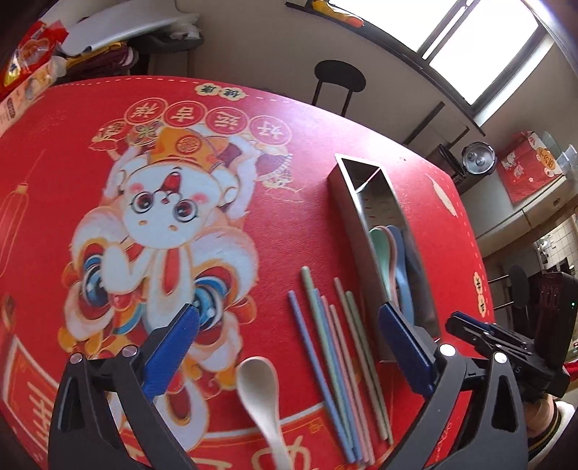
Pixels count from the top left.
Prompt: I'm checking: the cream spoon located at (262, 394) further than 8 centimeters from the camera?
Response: Yes.

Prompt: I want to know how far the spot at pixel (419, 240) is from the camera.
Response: 34.9 centimeters.

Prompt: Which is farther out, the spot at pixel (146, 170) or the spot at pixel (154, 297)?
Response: The spot at pixel (146, 170).

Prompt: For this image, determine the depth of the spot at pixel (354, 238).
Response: 27.3 centimeters.

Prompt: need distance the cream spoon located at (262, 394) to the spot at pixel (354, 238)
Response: 20.8 centimeters.

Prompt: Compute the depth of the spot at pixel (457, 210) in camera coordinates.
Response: 48.8 centimeters.

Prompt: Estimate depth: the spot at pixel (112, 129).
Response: 22.9 centimeters.

